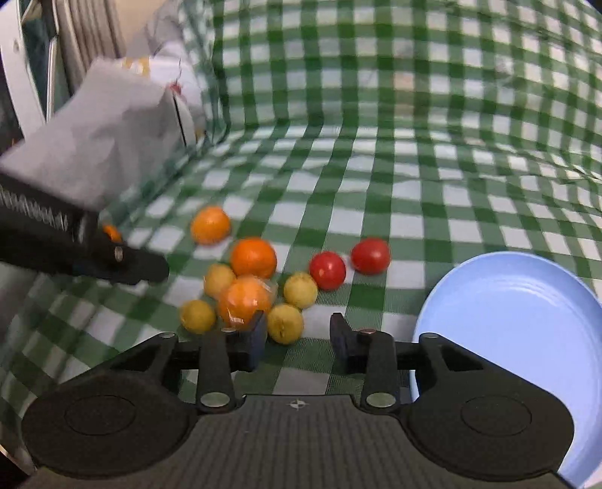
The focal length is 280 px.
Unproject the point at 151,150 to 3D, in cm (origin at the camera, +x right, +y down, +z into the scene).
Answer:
(-22.8, -15.7, 37.1)

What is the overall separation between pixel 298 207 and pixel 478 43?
0.424 meters

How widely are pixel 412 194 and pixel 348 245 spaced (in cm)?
10.7

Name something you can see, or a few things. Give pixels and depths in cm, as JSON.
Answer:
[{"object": "blue plate", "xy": [519, 324], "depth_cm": 16.4}, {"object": "plastic-wrapped orange", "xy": [245, 301], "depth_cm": 18.6}]

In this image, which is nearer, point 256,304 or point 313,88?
point 256,304

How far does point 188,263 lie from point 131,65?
1.554ft

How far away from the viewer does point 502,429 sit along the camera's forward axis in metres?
0.037

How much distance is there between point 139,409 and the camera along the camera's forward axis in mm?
47

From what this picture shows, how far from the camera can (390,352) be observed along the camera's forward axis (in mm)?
80

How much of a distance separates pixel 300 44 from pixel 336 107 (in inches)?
5.21

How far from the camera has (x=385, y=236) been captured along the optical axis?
260mm

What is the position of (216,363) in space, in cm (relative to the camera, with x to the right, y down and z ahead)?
(-2.3, 3.1, 7.2)

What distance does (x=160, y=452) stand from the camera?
0.037m

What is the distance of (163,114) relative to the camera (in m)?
0.373

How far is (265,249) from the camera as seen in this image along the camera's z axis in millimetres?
225

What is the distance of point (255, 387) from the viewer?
0.170 meters

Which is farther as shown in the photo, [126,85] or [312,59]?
[312,59]

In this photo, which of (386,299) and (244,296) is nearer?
(244,296)
